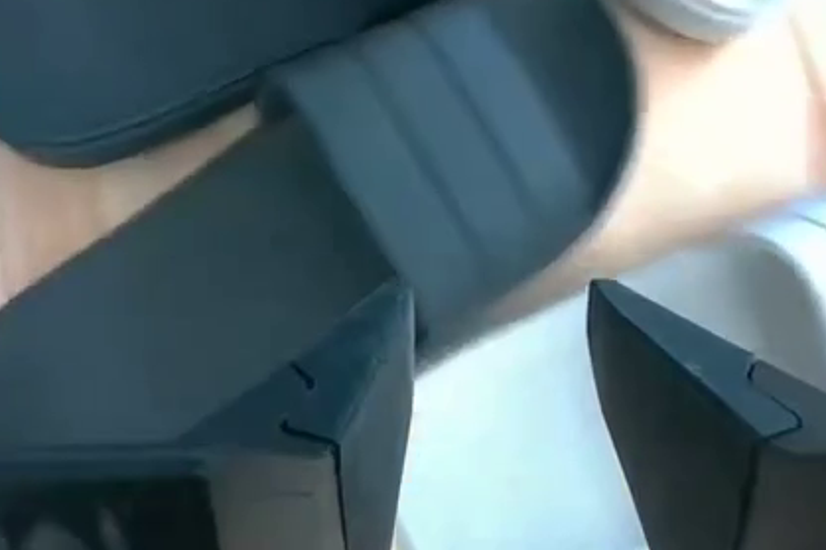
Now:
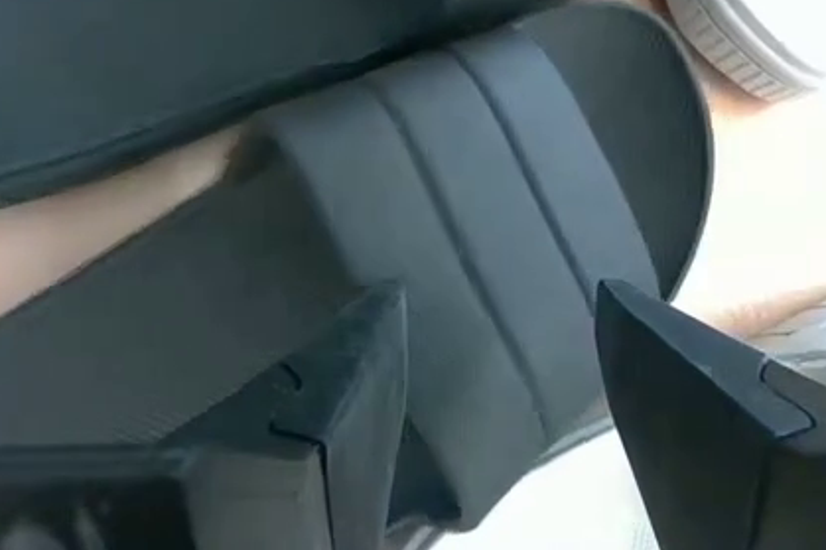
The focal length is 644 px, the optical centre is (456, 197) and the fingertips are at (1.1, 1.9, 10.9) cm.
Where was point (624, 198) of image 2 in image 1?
[561, 133]
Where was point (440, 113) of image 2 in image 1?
[409, 72]
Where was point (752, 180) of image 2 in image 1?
[694, 109]
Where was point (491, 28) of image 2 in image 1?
out of view
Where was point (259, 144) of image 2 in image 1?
[276, 97]
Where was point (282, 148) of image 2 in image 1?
[294, 100]
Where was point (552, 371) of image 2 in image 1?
[501, 251]
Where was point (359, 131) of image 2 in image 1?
[348, 84]
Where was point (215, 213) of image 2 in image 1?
[251, 156]
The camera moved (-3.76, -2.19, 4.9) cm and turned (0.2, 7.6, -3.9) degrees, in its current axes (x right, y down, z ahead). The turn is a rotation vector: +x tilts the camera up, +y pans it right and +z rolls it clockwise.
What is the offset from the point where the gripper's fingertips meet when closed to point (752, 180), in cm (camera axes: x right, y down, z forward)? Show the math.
Same point in image 1: (694, 109)
Lens distortion: small
Corrected for the turn = (694, 109) rotated by (-0.2, -7.6, 3.9) degrees = (606, 128)
Disparity in x = 606 - 752 = -146 px
Pixels from centre = 606 - 456 = 150 px
Depth = (focal length * move right - pixels from centre * move ahead) / disparity = (644 * (-3.76) - 150 * 4.9) / (-146) = (-2421.44 - 735) / (-146) = -3156.44 / (-146) = 21.6 cm
Right of the camera = (x - centre x) * depth / focal length = (752 - 456) * 21.6 / 644 = 9.9 cm
Down from the camera = (y - centre y) * depth / focal length = (180 - 197) * 21.6 / 644 = -0.6 cm
From the fingertips = (right, down, depth) - fingertips = (9.9, -0.6, 21.6) - (1.1, 1.9, 10.9) = (8.8, -2.5, 10.7) cm
Is that point where the fingertips would close? no
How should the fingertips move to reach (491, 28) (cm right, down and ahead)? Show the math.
Same point in image 1: out of view, so can't triangulate
Estimated depth ≈ 16.1 cm
Right of the camera = (x - centre x) * depth / focal length = (491 - 456) * 16.1 / 644 = 0.9 cm
Down from the camera = (y - centre y) * depth / focal length = (28 - 197) * 16.1 / 644 = -4.2 cm
From the fingertips = (right, down, depth) - fingertips = (0.9, -4.2, 16.1) - (1.1, 1.9, 10.9) = (-0.2, -6.1, 5.2) cm
Is that point where the fingertips would close? no
